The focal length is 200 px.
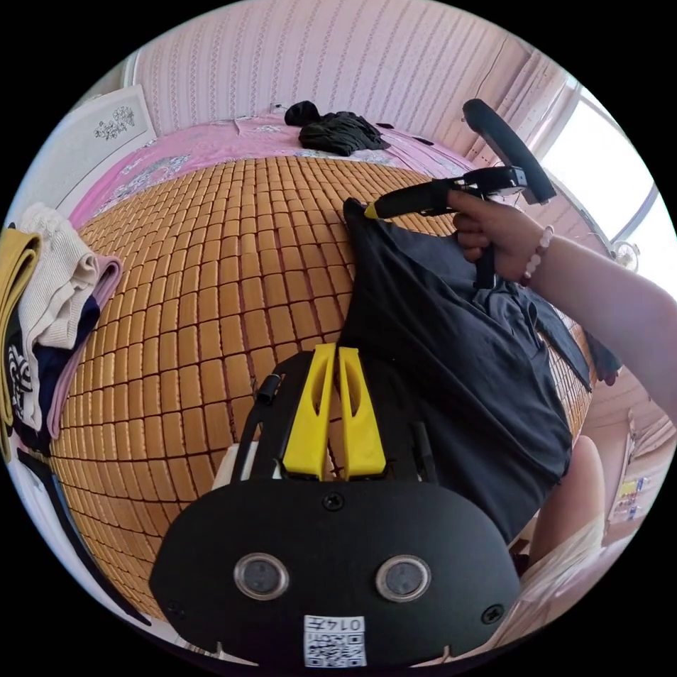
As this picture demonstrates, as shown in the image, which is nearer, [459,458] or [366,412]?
[366,412]

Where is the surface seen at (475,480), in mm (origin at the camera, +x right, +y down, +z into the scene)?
(139, 144, 142)

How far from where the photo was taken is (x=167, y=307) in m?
0.160

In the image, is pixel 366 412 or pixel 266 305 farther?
pixel 266 305

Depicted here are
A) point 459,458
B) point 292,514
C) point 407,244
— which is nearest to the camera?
point 292,514

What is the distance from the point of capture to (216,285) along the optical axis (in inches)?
7.06

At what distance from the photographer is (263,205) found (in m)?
0.243

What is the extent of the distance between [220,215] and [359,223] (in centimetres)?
19.5

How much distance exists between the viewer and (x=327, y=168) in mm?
337

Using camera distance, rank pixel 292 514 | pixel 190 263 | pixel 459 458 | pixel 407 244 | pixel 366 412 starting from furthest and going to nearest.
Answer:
pixel 407 244 > pixel 190 263 > pixel 459 458 > pixel 366 412 > pixel 292 514

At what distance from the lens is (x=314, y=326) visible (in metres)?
0.182

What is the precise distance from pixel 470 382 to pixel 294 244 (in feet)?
0.792

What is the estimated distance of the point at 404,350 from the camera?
0.164m

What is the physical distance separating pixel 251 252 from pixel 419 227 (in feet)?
0.896

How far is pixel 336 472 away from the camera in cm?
13.3

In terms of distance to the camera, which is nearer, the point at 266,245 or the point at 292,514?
the point at 292,514

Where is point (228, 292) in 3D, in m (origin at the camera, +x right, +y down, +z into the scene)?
(-0.108, -0.046, 0.178)

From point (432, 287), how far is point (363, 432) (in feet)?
0.651

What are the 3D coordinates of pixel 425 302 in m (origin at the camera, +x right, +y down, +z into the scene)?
(0.088, -0.037, 0.190)

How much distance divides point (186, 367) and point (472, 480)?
0.292 m

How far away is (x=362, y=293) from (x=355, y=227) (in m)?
0.101

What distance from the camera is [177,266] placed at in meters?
0.180

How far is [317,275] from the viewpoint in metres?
0.204
